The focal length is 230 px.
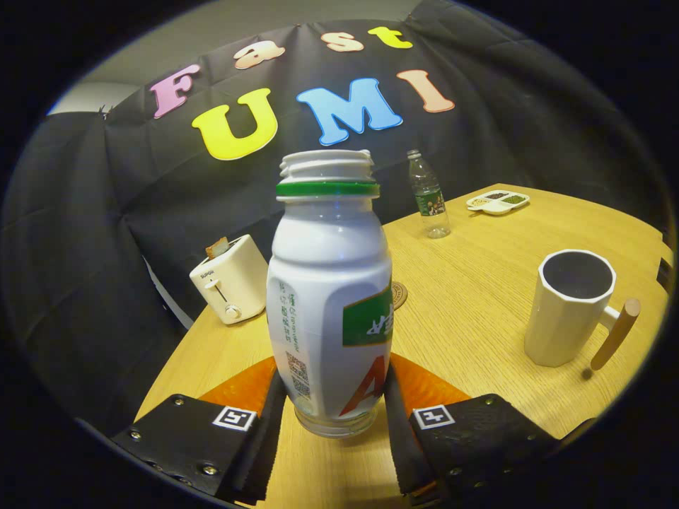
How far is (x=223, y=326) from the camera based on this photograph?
1.493ft

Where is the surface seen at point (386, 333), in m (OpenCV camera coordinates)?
(0.019, 0.037, 0.087)

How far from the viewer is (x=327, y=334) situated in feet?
0.251

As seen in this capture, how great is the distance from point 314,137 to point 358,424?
34.19 inches

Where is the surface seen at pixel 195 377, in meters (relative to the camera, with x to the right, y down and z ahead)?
(-0.254, 0.247, 0.281)

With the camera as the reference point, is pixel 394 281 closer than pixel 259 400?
No

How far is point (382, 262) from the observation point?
8.2 cm

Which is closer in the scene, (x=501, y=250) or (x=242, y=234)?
(x=501, y=250)

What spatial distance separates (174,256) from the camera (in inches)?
29.65

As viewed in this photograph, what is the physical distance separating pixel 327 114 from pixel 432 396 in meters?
0.913

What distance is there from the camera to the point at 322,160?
0.243ft

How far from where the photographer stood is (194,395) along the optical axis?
231mm

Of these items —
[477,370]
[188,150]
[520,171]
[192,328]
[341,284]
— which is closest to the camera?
[341,284]

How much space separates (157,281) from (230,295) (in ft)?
2.022

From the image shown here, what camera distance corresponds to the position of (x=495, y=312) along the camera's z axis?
0.716 feet

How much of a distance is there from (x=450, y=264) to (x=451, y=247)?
0.080 meters

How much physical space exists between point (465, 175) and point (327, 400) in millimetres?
1033

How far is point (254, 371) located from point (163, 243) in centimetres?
92.8

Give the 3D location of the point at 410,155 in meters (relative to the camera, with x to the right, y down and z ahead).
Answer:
(0.162, -0.259, 0.456)

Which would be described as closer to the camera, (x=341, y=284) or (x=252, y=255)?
(x=341, y=284)

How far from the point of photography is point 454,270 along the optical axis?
350 millimetres

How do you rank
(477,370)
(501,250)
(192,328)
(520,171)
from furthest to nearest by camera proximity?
(520,171) → (192,328) → (501,250) → (477,370)

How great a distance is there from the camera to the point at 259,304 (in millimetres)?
462
